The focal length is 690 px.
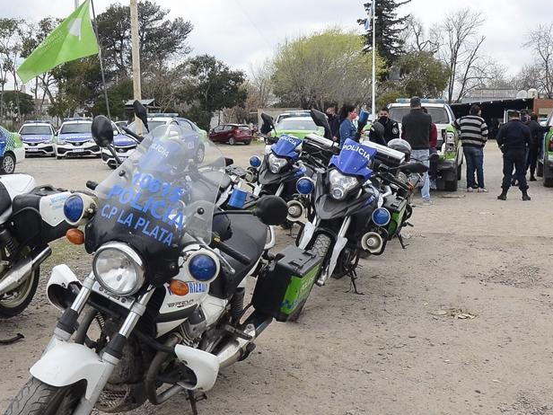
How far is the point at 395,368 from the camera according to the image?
465 cm

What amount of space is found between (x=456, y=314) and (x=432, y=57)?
57.7 metres

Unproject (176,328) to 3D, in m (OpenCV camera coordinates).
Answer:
(-0.49, 0.59, 3.39)

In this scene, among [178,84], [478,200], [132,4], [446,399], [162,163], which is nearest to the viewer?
[162,163]

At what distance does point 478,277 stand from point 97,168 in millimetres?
17160

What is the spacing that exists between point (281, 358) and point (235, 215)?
1175 mm

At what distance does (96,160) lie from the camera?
1083 inches

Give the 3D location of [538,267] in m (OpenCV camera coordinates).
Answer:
(2.90, 0.66, 7.43)

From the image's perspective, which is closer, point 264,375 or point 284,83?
point 264,375

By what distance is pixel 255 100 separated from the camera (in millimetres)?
65024

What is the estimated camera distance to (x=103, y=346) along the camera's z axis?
3297mm

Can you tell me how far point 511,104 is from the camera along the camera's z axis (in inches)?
1682

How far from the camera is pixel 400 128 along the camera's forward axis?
45.3ft

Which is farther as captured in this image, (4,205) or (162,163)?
(4,205)

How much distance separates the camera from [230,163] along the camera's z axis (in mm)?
4260

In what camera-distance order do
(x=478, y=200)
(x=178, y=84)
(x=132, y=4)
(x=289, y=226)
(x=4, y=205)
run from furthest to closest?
(x=178, y=84), (x=132, y=4), (x=478, y=200), (x=289, y=226), (x=4, y=205)

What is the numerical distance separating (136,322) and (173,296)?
0.24 m

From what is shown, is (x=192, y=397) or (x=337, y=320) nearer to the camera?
(x=192, y=397)

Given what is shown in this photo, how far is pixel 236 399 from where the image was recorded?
4.20 m

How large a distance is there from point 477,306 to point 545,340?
3.28 feet

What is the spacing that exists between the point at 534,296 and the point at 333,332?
7.09 ft

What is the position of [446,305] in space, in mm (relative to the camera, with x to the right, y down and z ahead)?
(1543, 892, 6140)

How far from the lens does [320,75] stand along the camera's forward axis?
54.7 metres
